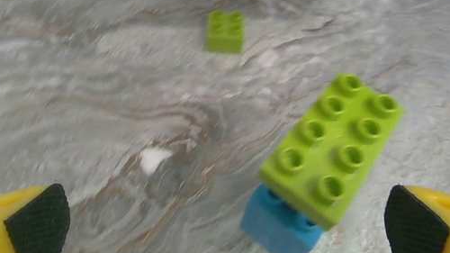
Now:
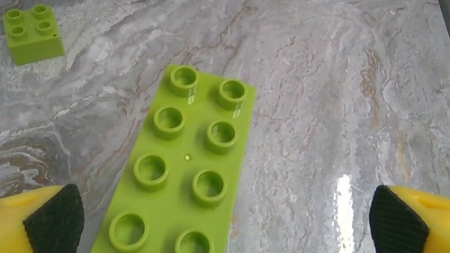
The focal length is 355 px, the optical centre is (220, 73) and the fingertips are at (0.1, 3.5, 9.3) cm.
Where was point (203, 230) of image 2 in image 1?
[341, 178]
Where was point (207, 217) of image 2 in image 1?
[344, 176]
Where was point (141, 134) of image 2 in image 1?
[309, 109]
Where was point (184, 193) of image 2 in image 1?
[331, 155]
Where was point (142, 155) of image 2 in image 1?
[310, 119]
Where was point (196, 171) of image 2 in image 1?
[344, 144]
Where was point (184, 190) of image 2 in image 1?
[331, 153]
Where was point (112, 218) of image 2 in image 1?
[282, 149]
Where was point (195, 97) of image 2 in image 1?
[354, 100]
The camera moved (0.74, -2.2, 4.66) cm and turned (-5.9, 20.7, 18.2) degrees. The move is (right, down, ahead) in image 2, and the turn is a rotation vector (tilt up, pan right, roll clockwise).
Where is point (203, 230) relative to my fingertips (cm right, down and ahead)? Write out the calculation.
In image 1: (341, 178)
Lens distortion: small
Corrected for the turn = (341, 178) rotated by (5.9, -20.7, -18.2) degrees = (228, 114)
Shift in y = 114 − 230 = -116 px
Pixels from centre = 114 − 73 = 41 px
Depth = (focal length × move down − pixels from centre × move ahead) / shift = (355 × (-2.2) − 41 × 4.66) / (-116) = (-781 − 191.06) / (-116) = -972.06 / (-116) = 8.4 cm
Right of the camera = (x − centre x) × depth / focal length = (203 − 220) × 8.4 / 355 = -0.4 cm
Down from the camera = (y − centre y) × depth / focal length = (230 − 73) × 8.4 / 355 = 3.7 cm
Offset = (right, down, depth) − fingertips = (-0.4, 3.7, 8.4) − (0.1, 3.5, 9.3) = (-0.5, 0.2, -0.9) cm
Would the fingertips close on that exact spot? yes
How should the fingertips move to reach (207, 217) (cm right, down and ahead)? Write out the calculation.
In image 1: (344, 176)
Lens distortion: small
Corrected for the turn = (344, 176) rotated by (5.9, -20.7, -18.2) degrees = (230, 112)
Shift in y = 112 − 217 = -105 px
Pixels from centre = 112 − 73 = 39 px
Depth = (focal length × move down − pixels from centre × move ahead) / shift = (355 × (-2.2) − 39 × 4.66) / (-105) = (-781 − 181.74) / (-105) = -962.74 / (-105) = 9.2 cm
Right of the camera = (x − centre x) × depth / focal length = (207 − 220) × 9.2 / 355 = -0.3 cm
Down from the camera = (y − centre y) × depth / focal length = (217 − 73) × 9.2 / 355 = 3.7 cm
Offset = (right, down, depth) − fingertips = (-0.3, 3.7, 9.2) − (0.1, 3.5, 9.3) = (-0.4, 0.2, -0.1) cm
Would the fingertips close on that exact spot? yes
